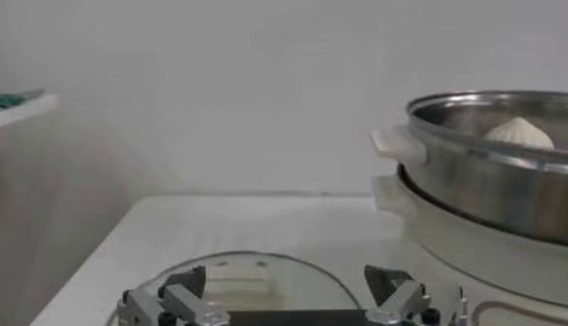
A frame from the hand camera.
Input: I'd like to know the distance between the point at (353, 92) and the point at (442, 221). Answer in millimeters.
Output: about 382 millimeters
Input: Tell me the distance from the viewpoint to the point at (442, 221). Answer in millimeters.
Output: about 371 millimeters
Input: What's the distance from my viewpoint to the point at (127, 275)? Answer in millimeters.
Output: about 516 millimeters
Input: camera to the point at (522, 127) distance pls
Answer in millimeters.
Output: about 468 millimeters
Input: Which of these two is further from the camera: the point at (353, 92), the point at (499, 279)?
Output: the point at (353, 92)
Input: From this vantage point, how far off is the point at (215, 181)? Answer in millimeters.
Output: about 770 millimeters
Input: how far between the point at (534, 295) and the point at (215, 181)
Answer in millimeters.
Output: about 562 millimeters
